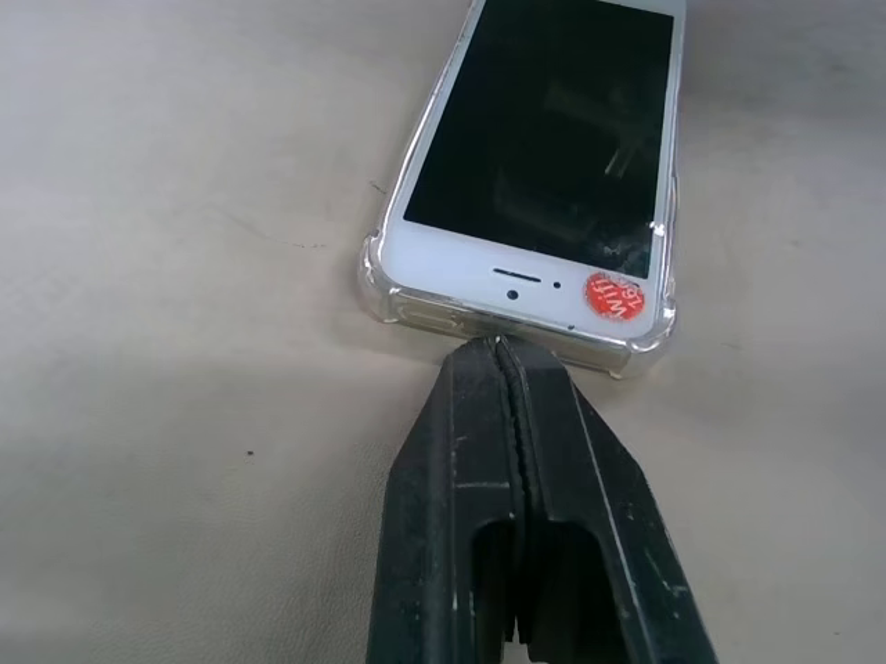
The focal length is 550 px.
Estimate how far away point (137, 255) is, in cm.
11.3
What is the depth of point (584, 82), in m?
0.131
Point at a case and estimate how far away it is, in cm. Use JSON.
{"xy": [395, 303], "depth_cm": 10.4}
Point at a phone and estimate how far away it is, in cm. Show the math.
Pixel: (528, 224)
Endpoints: (397, 179), (675, 188)
Span in the image = sqrt((675 - 397)**2 + (188 - 179)**2) = 278 px
Actual span ~ 6.0 cm
Distance = focal length * actual span / span in the image = 550 * 6.0 / 278 = 11.9 cm
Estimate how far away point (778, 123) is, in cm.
14.0
